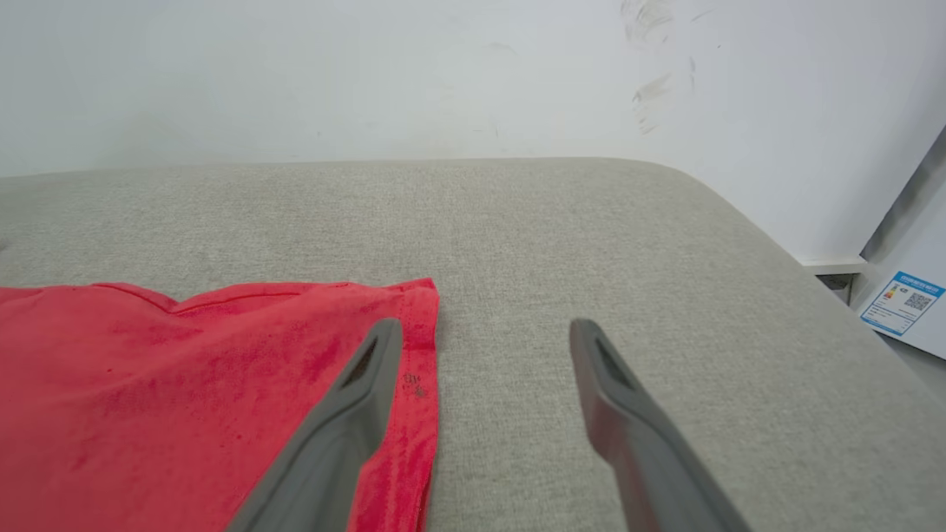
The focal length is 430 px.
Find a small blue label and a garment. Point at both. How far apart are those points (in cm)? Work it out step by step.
Small blue label: at (908, 296), depth ≈ 73.6 cm
Garment: at (121, 400), depth ≈ 16.5 cm
Offset in the image plane ≈ 91.7 cm
Depth offset = 73.6 - 16.5 = 57.1 cm
Distance = sqrt(offset in the image plane^2 + depth offset^2) = sqrt(91.7^2 + 57.1^2) = 108.0 cm
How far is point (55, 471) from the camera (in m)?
0.148
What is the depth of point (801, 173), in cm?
66.5
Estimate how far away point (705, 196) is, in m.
0.365
